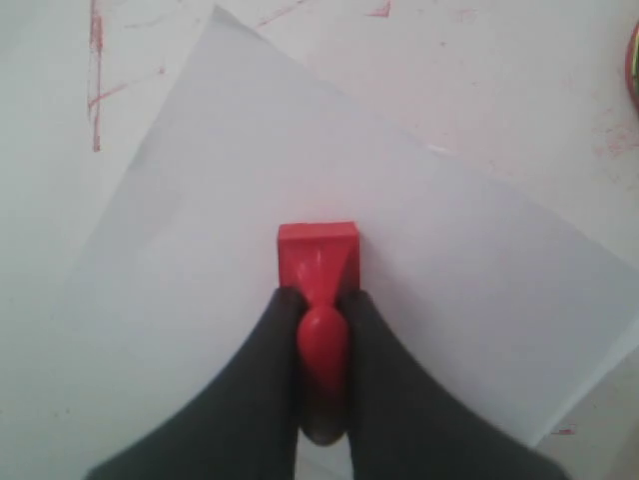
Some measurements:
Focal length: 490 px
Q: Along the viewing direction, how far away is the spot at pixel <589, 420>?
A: 0.181 m
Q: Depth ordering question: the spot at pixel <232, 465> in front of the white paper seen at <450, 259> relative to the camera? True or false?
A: true
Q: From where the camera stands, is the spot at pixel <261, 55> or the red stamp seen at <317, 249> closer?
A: the red stamp seen at <317, 249>
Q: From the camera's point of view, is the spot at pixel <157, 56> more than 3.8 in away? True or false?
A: true
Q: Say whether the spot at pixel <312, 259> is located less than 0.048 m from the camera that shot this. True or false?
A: false
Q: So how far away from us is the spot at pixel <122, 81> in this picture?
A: 0.169 m
